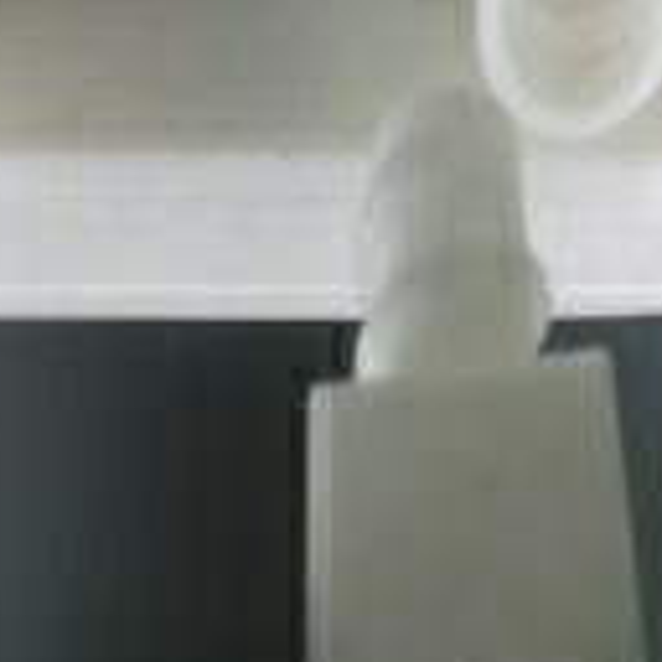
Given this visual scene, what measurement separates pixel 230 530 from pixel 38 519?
5.9 cm

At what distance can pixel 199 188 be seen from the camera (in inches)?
5.79

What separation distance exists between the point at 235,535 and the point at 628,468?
124mm

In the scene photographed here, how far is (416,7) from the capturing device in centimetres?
15.1

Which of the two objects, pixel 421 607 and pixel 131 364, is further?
pixel 131 364

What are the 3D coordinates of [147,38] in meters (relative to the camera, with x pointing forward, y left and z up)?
(0.150, 0.032, 0.029)

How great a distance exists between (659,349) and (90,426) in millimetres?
159

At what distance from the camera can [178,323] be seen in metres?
0.217

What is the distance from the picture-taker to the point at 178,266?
15.7 cm

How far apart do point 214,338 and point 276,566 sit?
0.075 meters

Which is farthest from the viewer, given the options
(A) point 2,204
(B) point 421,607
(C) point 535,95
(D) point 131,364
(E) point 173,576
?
(E) point 173,576

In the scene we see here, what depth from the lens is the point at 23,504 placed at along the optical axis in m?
0.264

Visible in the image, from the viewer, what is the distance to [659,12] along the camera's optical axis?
0.407 feet

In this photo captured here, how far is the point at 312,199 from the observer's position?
147mm

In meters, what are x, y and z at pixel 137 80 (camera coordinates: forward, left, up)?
(0.146, 0.033, 0.025)

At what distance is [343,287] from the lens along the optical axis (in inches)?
6.17

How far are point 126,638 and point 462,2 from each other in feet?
0.684

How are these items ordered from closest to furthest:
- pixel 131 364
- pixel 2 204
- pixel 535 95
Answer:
1. pixel 535 95
2. pixel 2 204
3. pixel 131 364

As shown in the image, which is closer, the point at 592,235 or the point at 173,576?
the point at 592,235

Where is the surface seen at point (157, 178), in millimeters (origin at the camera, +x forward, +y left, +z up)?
(146, 30, 15)

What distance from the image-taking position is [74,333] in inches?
8.70

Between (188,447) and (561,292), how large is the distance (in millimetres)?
126

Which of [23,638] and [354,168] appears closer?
[354,168]
